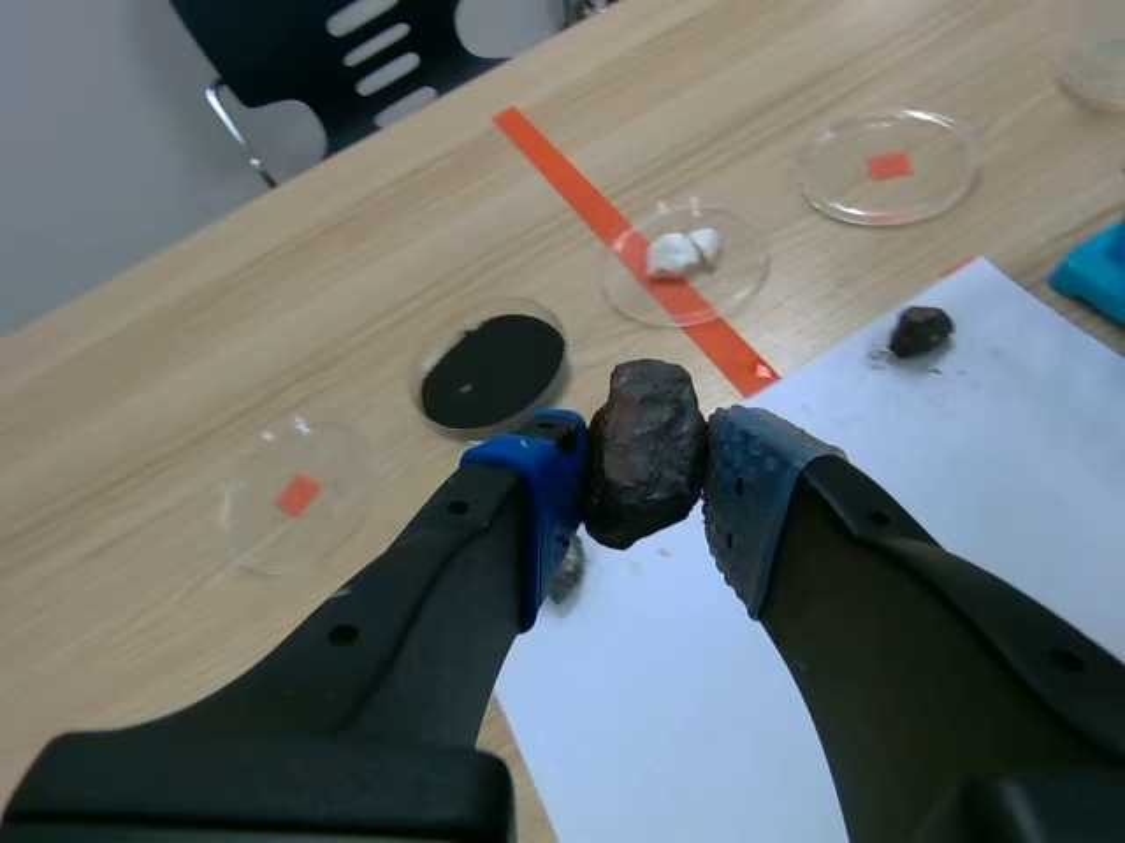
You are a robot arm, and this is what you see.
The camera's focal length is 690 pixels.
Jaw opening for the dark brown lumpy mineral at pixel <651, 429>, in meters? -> 0.024 m
